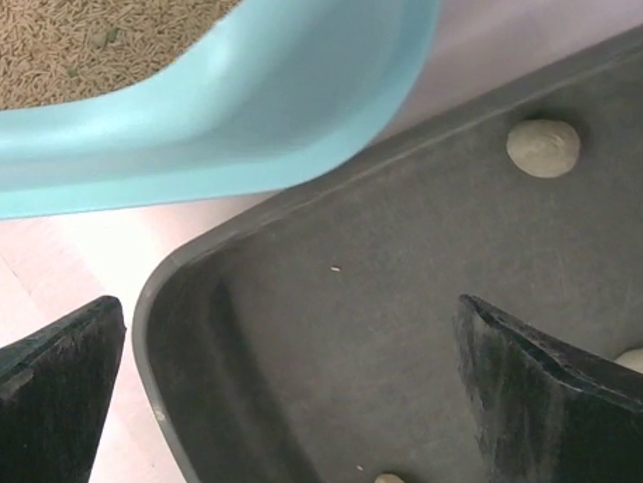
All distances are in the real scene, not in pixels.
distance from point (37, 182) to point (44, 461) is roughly 15.1 cm
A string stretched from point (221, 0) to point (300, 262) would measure 15.1 cm.
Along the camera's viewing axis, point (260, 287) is 33.1 cm out.
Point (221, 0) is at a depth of 28.8 cm.
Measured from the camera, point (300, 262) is 32.6 cm away.
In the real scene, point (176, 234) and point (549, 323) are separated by 22.5 cm, point to point.
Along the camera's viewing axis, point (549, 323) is 32.0 cm out.
